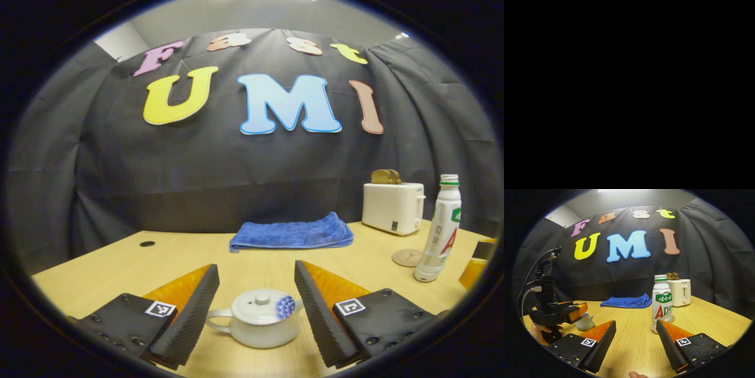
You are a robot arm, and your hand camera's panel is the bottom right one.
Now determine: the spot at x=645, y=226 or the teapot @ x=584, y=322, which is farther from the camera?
My answer is the spot at x=645, y=226.
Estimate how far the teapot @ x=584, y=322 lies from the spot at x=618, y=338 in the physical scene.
roughly 118 mm
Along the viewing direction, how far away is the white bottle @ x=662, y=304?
Its depth is about 162 mm.
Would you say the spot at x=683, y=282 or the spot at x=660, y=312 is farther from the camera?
That would be the spot at x=683, y=282.
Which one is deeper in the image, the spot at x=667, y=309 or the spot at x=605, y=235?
That's the spot at x=605, y=235.
